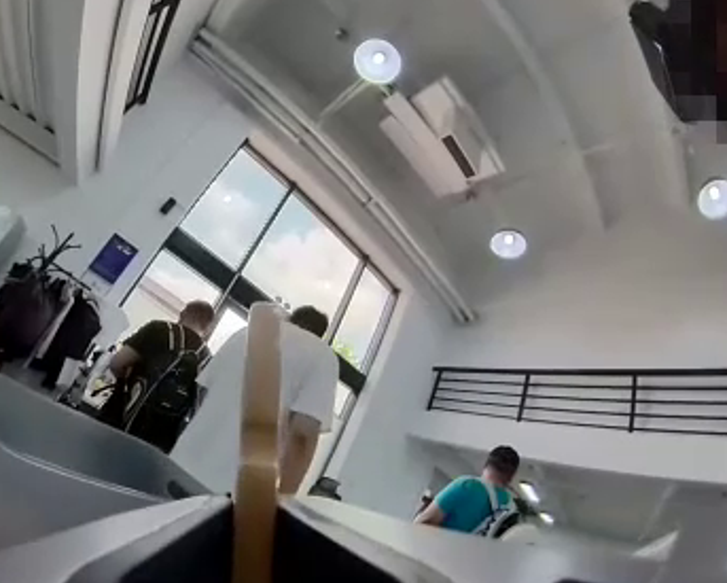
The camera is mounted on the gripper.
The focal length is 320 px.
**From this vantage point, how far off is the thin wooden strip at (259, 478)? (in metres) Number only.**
0.08

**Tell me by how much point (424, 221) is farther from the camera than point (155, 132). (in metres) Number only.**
3.13

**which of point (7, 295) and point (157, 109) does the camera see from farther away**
point (157, 109)

